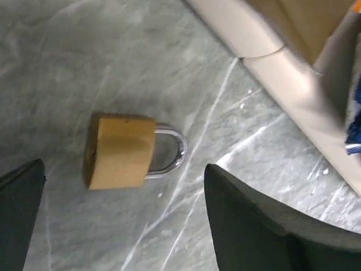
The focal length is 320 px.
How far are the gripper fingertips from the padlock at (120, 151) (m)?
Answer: 0.010 m
